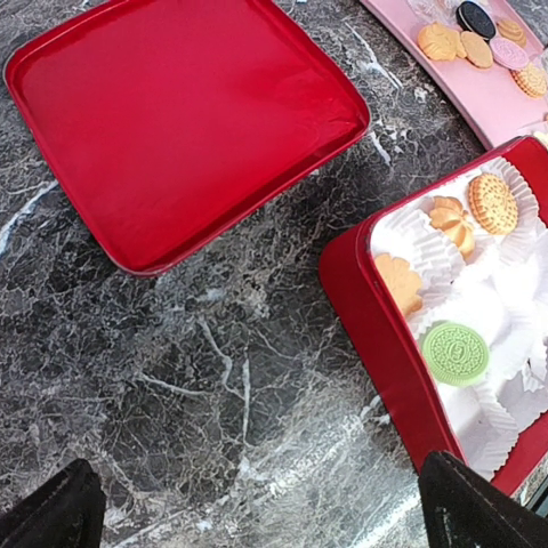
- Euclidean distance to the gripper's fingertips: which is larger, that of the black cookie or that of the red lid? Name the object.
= black cookie
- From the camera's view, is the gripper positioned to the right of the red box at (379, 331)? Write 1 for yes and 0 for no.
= 0
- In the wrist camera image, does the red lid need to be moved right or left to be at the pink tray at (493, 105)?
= right
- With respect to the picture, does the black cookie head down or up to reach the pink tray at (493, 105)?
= down
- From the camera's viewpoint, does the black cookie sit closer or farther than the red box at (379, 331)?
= farther
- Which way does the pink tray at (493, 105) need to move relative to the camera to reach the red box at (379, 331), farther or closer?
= closer
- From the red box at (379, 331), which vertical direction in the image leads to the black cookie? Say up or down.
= up
